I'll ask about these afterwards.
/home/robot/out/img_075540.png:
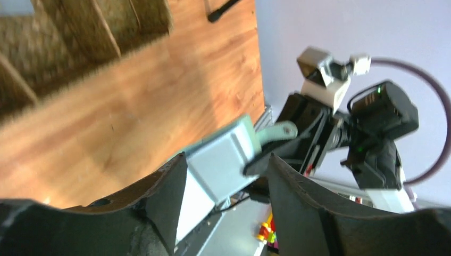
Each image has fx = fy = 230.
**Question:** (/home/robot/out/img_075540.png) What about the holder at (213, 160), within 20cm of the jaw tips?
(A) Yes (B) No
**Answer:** A

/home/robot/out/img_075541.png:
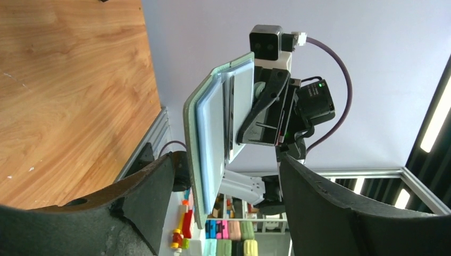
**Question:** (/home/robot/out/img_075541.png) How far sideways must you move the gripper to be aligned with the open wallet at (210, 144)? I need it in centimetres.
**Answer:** left 1.3cm

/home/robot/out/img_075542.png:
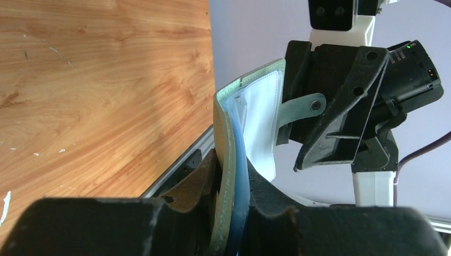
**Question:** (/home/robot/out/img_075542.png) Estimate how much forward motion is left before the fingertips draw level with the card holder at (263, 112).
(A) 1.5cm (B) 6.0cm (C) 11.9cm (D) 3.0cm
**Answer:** D

